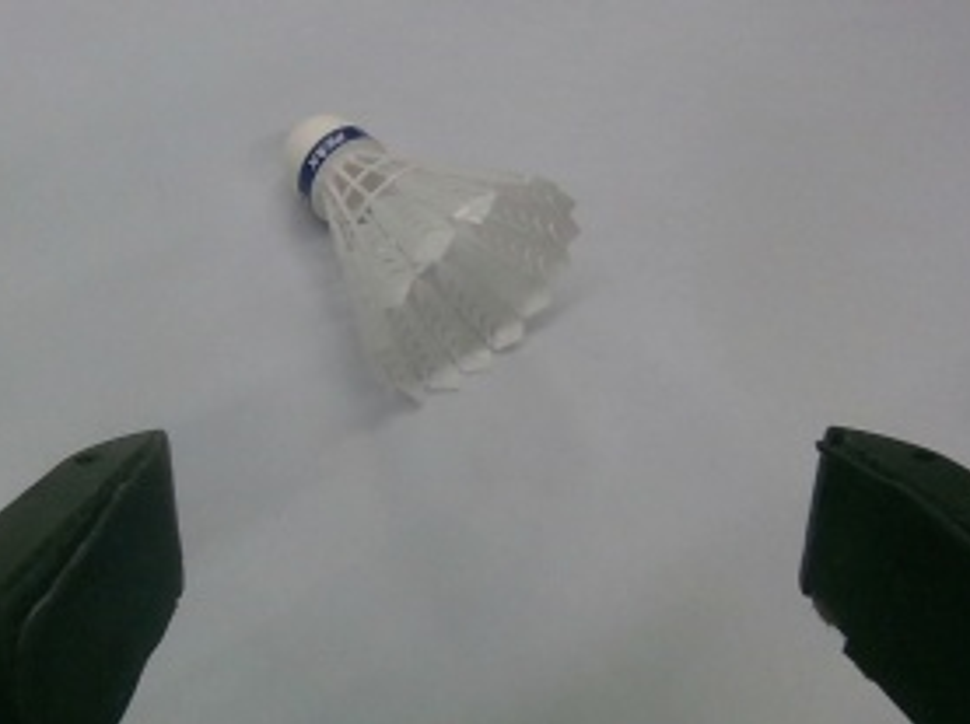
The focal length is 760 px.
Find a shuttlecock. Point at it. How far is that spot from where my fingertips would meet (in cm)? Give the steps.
Where the fingertips would meet: pixel (482, 470), depth ≈ 11.4 cm
Shuttlecock: pixel (435, 253), depth ≈ 16.0 cm
Ahead = object depth - fingertip depth = 16.0 - 11.4 = 4.6 cm
Right of the fingertips ≈ -0.6 cm
Down from the fingertips ≈ -4.3 cm
Straight-line distance = sqrt(ahead^2 + right^2 + down^2) = sqrt(4.6^2 + (-0.6)^2 + (-4.3)^2) = 6.3 cm
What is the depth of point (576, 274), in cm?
23.4
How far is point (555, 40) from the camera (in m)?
0.270
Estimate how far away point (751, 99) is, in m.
0.282
